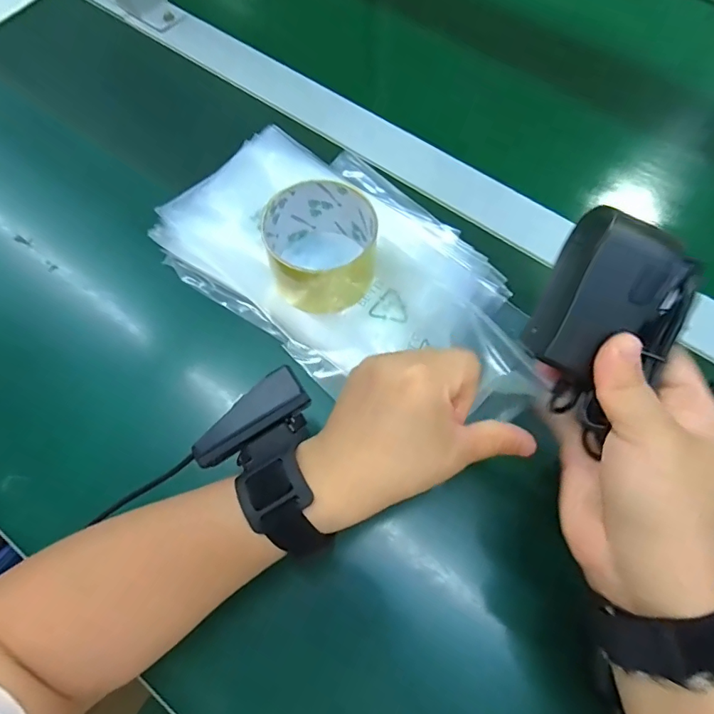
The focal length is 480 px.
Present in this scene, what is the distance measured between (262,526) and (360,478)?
0.05 meters

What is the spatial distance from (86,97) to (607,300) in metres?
0.69

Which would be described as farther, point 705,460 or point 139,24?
point 139,24

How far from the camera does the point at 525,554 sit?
339mm

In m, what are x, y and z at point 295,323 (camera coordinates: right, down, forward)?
(-0.047, -0.026, 0.361)

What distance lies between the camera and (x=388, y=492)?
0.24 m

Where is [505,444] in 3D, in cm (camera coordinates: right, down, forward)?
(8.0, 4.7, 25.7)

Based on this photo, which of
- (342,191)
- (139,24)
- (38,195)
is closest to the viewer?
(342,191)

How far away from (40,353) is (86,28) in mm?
467

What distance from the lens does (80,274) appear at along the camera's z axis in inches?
30.07

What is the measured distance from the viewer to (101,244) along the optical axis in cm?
76.0

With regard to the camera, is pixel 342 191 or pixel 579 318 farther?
pixel 342 191

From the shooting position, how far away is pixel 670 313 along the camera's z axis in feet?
0.70

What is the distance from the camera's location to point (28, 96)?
1.862ft

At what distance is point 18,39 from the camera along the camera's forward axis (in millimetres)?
527

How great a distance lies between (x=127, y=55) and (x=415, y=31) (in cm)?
49.3

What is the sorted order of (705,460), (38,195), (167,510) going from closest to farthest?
(705,460), (167,510), (38,195)

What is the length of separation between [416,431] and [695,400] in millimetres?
123

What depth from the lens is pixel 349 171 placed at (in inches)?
16.66

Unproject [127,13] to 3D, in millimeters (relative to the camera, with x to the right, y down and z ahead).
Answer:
(-247, -371, 514)

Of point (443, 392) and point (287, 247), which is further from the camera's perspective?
point (287, 247)

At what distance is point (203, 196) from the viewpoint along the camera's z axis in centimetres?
41.6

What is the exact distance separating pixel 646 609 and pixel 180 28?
0.64m
